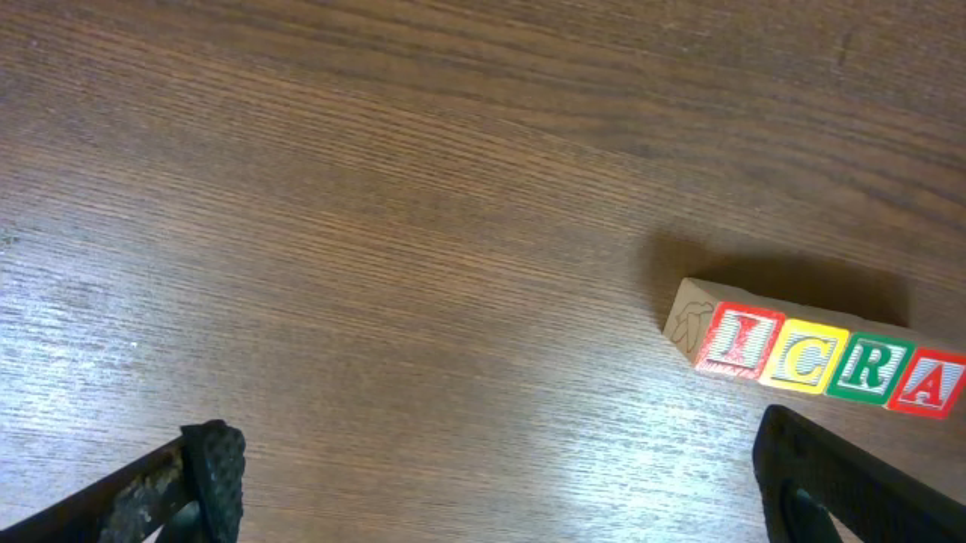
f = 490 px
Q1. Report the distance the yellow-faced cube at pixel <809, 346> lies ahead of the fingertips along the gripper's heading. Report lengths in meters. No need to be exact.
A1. 0.09m.

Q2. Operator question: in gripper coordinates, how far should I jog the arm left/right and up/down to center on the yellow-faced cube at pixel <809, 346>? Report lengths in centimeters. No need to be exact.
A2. 13cm right, then 4cm down.

